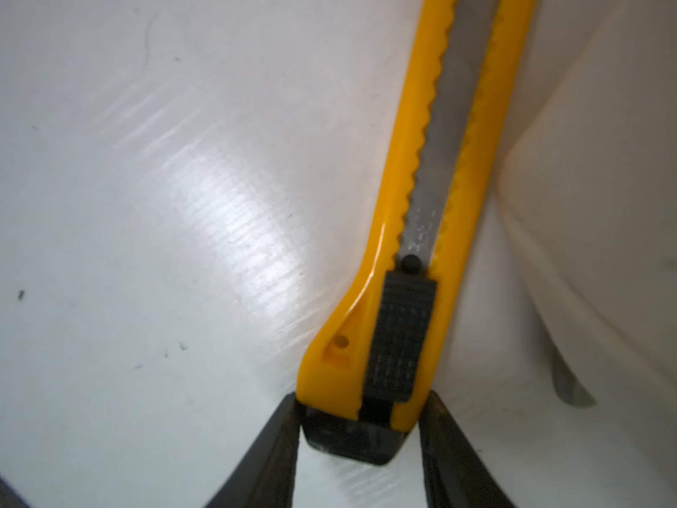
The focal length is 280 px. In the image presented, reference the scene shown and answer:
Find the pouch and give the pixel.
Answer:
(645, 219)

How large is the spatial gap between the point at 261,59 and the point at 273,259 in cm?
5.1

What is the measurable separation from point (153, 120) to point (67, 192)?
34 mm

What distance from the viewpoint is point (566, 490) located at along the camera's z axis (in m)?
0.10

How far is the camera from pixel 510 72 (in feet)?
0.22

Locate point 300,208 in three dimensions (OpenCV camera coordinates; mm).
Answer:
(-11, -12, 84)

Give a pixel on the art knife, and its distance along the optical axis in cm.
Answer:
(338, 351), 8.4 cm

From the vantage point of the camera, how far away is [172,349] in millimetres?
98

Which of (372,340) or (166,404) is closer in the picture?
(372,340)

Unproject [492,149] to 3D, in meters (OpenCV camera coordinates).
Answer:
(0.040, -0.025, 0.070)

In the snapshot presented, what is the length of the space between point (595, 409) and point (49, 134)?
0.19m

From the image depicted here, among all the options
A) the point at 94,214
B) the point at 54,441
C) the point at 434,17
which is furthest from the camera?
the point at 54,441

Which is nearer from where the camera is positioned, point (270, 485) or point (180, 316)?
point (270, 485)

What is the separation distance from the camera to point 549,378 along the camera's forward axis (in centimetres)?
9.1

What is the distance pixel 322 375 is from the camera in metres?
0.08

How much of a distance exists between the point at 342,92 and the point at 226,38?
0.03 meters

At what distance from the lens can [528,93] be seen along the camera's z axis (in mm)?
72

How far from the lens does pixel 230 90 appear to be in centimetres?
7.8

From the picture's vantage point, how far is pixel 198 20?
0.245 ft
